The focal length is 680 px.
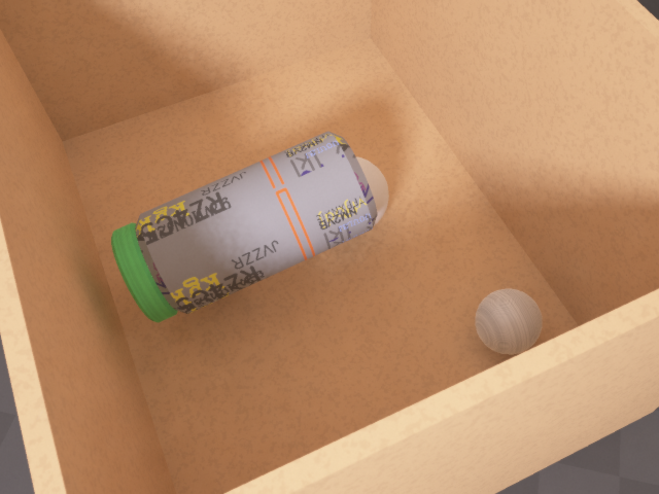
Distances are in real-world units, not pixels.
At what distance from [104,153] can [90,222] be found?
68 millimetres

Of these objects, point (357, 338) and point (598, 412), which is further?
point (357, 338)

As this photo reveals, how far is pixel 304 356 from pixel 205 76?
0.863 feet

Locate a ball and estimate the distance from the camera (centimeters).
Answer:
(509,321), 42.4 centimeters

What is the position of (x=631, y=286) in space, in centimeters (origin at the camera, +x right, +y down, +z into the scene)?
(17.4, 2.3, 38.9)

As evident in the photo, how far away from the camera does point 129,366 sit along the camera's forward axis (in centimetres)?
43.3

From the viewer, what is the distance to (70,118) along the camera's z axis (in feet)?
1.824

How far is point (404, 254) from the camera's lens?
500 millimetres

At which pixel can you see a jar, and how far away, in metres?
(244, 227), 0.387 metres

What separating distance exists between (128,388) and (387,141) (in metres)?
0.285

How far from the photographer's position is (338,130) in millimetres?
566

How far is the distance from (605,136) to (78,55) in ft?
1.234

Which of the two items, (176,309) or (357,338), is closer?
(176,309)

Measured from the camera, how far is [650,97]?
0.318m

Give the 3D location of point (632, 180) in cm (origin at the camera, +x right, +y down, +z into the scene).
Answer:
(15.8, -3.5, 35.3)

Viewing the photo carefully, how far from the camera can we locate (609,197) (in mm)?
377

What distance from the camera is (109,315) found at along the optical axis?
439 mm

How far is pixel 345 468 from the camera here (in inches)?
8.18
